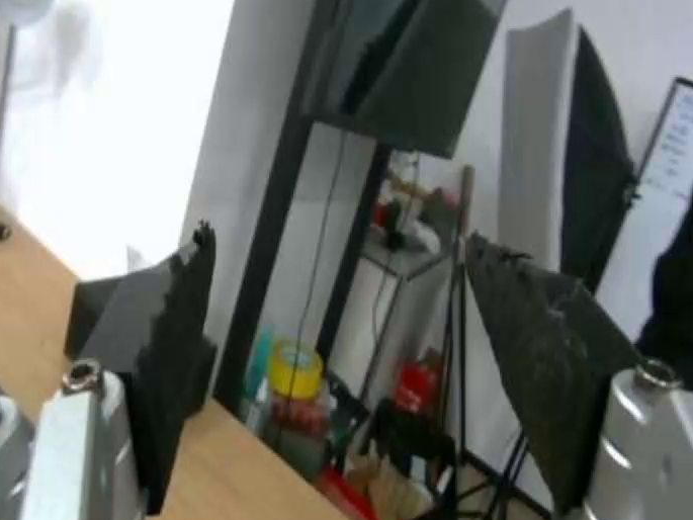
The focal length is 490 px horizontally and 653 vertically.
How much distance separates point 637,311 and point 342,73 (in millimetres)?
2164

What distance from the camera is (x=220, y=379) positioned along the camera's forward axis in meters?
0.98

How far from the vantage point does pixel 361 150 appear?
1281 millimetres

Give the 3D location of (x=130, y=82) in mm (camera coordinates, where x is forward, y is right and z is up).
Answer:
(846, -389, 239)

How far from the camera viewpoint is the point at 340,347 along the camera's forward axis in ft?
6.11

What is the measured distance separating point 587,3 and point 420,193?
1.03 meters

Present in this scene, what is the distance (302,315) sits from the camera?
1.29 m

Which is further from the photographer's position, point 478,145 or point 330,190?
point 478,145

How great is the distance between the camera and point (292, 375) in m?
1.02

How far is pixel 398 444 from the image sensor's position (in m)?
2.00

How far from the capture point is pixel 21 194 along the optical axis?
990 millimetres

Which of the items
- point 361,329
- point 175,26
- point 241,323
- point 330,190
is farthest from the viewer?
point 361,329

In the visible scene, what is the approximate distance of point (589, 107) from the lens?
1443 mm

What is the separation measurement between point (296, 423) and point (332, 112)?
0.53m

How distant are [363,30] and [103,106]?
49.3 cm

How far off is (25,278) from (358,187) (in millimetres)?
815

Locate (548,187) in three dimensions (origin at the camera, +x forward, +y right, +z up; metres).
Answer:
(1.432, 0.566, 0.154)

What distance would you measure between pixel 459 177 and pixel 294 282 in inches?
67.09

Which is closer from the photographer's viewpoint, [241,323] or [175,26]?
[175,26]

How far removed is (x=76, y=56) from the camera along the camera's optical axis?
2.930 feet

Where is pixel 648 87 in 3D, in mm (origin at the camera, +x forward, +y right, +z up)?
(2349, 1374, 592)

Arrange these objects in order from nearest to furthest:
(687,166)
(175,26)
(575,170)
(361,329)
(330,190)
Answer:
1. (175,26)
2. (330,190)
3. (575,170)
4. (361,329)
5. (687,166)

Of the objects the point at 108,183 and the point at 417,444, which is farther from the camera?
the point at 417,444
